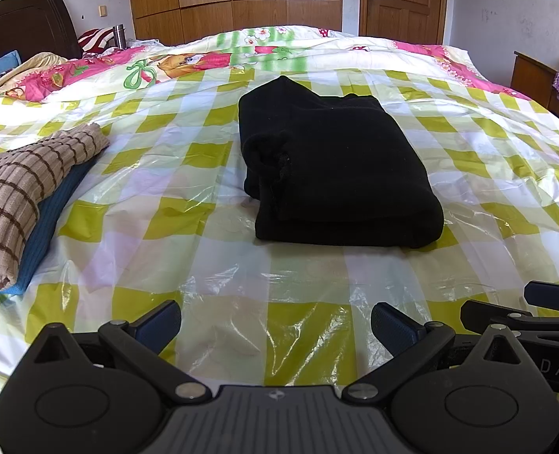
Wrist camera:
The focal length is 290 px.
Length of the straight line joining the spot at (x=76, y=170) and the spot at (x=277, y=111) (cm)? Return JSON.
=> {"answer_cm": 24.8}
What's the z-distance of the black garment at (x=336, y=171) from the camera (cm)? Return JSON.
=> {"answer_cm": 21.4}
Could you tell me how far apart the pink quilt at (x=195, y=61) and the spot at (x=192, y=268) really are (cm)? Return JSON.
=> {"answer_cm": 62.1}
